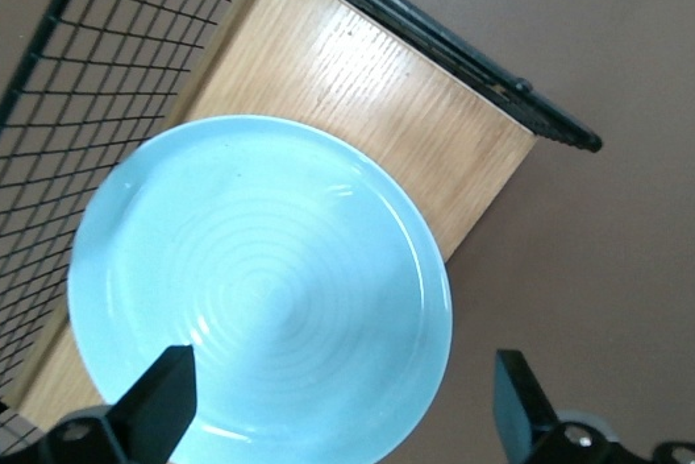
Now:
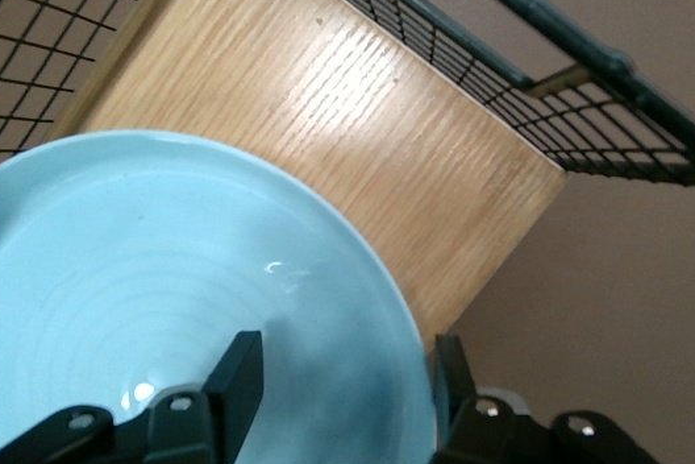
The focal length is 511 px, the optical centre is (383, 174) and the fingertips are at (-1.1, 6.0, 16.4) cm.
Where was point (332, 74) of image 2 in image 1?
[361, 72]
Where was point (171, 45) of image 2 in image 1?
[244, 56]
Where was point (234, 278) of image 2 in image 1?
[307, 216]
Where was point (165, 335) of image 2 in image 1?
[260, 257]
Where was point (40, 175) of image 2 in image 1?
[165, 156]
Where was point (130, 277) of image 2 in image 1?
[231, 221]
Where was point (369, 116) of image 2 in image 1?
[390, 100]
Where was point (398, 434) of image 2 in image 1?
[422, 321]
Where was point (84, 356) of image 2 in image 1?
[205, 277]
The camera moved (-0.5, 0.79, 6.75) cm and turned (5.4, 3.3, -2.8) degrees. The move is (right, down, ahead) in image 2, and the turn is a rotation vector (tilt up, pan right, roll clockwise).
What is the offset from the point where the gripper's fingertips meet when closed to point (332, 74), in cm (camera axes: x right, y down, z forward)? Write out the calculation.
In image 1: (361, 72)
Lens distortion: small
Corrected for the turn = (361, 72) rotated by (-5.4, -3.3, 2.8) degrees = (336, 119)
Disparity in y = 119 − 74 = 45 px
Pixels from centre = 119 − 174 = -55 px
Depth = (focal length × move down − pixels from centre × move ahead) ÷ disparity = (511 × 0.79 − (-55) × 6.75) ÷ 45 = (403.69 − (-371.25)) ÷ 45 = 774.94 ÷ 45 = 17.2 cm
Right of the camera = (x − centre x) × depth ÷ focal length = (332 − 383) × 17.2 ÷ 511 = -1.7 cm
Down from the camera = (y − centre y) × depth ÷ focal length = (74 − 174) × 17.2 ÷ 511 = -3.4 cm
From the fingertips = (right, down, depth) − fingertips = (-1.7, -3.4, 17.2) − (-1.1, 6.0, 16.4) = (-0.6, -9.4, 0.8) cm
Would the fingertips close on that exact spot? no
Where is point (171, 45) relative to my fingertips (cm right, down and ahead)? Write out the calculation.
In image 1: (244, 56)
Lens distortion: small
Corrected for the turn = (244, 56) rotated by (-5.4, -3.3, 2.8) degrees = (219, 97)
Disparity in y = 97 − 45 = 52 px
Pixels from centre = 97 − 174 = -77 px
Depth = (focal length × move down − pixels from centre × move ahead) ÷ disparity = (511 × 0.79 − (-77) × 6.75) ÷ 52 = (403.69 − (-519.75)) ÷ 52 = 923.44 ÷ 52 = 17.8 cm
Right of the camera = (x − centre x) × depth ÷ focal length = (171 − 383) × 17.8 ÷ 511 = -7.4 cm
Down from the camera = (y − centre y) × depth ÷ focal length = (45 − 174) × 17.8 ÷ 511 = -4.5 cm
From the fingertips = (right, down, depth) − fingertips = (-7.4, -4.5, 17.8) − (-1.1, 6.0, 16.4) = (-6.3, -10.5, 1.4) cm
Would the fingertips close on that exact spot? no
